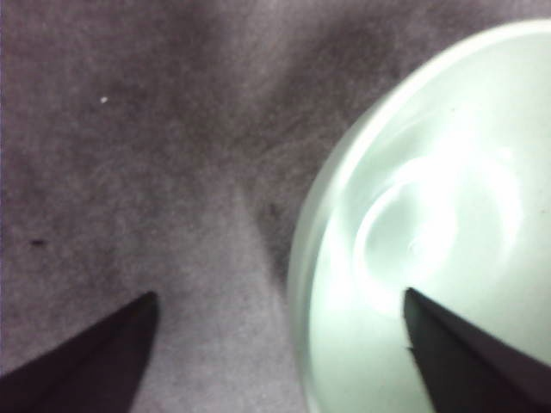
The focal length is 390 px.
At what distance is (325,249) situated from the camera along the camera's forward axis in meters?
0.125

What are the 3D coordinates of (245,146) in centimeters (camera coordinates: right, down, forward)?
(-1.2, -2.1, 13.3)

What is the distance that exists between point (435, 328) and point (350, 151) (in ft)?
0.170

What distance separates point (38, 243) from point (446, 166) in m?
0.138

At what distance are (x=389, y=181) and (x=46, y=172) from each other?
10.9 cm

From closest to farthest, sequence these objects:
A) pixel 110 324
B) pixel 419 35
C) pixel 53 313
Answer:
pixel 110 324 < pixel 53 313 < pixel 419 35

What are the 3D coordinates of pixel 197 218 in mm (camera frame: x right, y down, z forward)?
(-28, 4, 131)

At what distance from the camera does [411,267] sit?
14.8cm

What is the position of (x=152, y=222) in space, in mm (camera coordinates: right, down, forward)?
(-42, 5, 127)

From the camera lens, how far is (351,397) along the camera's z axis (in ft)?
0.399

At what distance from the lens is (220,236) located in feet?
0.439

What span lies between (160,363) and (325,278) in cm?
6.3

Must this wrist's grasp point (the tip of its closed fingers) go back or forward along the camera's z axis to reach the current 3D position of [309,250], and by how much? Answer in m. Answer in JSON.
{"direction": "back", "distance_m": 0.046}

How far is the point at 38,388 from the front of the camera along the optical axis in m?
0.073

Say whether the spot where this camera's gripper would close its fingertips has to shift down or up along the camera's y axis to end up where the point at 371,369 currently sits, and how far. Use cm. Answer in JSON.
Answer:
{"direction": "down", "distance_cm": 2.5}

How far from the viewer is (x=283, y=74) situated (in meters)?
0.134

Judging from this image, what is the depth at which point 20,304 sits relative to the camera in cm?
12.0

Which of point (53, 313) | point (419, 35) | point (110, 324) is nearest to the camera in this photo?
point (110, 324)

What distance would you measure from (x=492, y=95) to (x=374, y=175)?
0.042 metres

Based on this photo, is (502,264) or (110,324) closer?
(110,324)

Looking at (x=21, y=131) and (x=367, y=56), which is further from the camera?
(x=367, y=56)

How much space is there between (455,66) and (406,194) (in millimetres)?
55

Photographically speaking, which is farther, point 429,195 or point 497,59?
point 429,195

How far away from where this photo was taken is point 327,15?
13.5 centimetres

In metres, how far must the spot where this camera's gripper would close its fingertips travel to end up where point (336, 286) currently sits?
0.018

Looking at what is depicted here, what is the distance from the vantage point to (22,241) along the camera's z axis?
11.8 cm

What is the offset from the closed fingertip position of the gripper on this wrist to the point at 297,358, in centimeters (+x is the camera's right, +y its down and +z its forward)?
(0.3, 0.5, -3.3)
